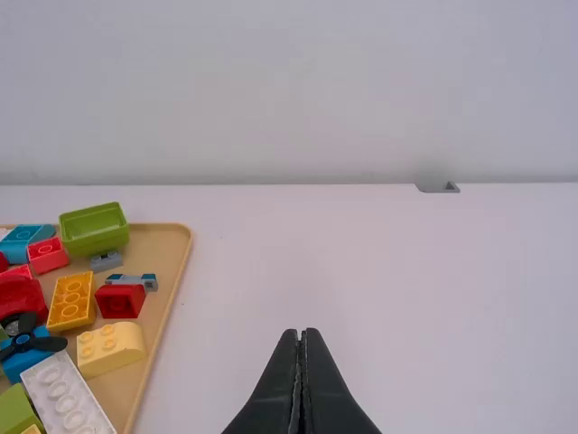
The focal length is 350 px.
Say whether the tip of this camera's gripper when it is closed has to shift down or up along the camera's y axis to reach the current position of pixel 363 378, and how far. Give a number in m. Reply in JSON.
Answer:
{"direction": "down", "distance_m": 0.096}

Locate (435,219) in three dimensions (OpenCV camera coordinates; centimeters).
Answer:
(19.4, -0.2, 49.2)

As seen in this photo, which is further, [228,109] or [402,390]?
[228,109]

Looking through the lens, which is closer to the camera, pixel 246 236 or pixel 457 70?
pixel 246 236

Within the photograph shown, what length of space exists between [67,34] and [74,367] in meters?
0.44

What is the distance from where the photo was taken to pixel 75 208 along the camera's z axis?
504mm

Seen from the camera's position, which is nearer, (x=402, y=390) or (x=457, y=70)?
(x=402, y=390)

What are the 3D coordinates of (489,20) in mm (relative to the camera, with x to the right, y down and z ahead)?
(266, -277, 483)

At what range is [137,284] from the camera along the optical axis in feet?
1.15

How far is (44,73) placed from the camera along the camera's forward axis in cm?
49.6

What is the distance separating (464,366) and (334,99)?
396 millimetres

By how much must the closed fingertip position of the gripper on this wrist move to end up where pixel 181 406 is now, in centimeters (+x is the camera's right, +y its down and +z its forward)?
(-8.8, 10.8, 17.3)

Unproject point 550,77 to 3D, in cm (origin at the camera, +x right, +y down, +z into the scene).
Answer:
(38.3, -21.6, 52.6)

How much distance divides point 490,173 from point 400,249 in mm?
296

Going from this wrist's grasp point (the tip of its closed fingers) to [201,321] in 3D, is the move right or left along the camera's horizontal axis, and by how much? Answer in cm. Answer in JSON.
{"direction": "left", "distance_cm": 9.1}

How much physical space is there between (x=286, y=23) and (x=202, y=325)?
402 millimetres

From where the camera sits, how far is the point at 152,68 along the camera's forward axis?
499mm

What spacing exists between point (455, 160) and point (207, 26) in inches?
17.24

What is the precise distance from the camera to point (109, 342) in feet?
0.94

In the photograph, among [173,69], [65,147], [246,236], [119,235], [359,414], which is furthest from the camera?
[65,147]

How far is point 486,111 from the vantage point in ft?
1.81

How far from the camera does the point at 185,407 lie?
267mm

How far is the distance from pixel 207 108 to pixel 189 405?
41.2cm

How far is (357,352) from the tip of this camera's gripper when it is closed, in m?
0.24

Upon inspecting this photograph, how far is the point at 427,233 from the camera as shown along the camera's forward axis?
461 mm

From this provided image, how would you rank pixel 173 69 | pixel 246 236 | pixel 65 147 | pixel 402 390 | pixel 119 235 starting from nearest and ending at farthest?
pixel 402 390, pixel 119 235, pixel 246 236, pixel 173 69, pixel 65 147

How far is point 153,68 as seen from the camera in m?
0.50
